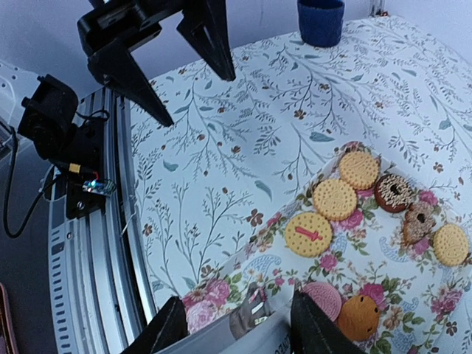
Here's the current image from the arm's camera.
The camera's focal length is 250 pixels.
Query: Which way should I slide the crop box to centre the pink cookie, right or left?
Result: right
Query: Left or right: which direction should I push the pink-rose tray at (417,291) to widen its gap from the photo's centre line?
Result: right
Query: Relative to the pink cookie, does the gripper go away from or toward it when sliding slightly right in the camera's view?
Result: toward
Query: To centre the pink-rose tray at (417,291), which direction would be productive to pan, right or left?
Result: right
